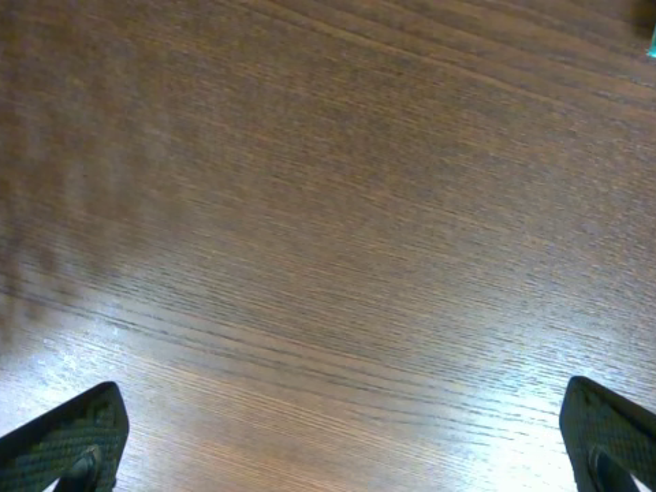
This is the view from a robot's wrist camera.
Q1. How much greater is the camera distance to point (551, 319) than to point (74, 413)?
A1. 11.3 cm behind.

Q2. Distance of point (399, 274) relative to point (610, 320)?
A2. approx 9.5 cm

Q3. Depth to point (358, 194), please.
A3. Its depth is about 18.8 cm.

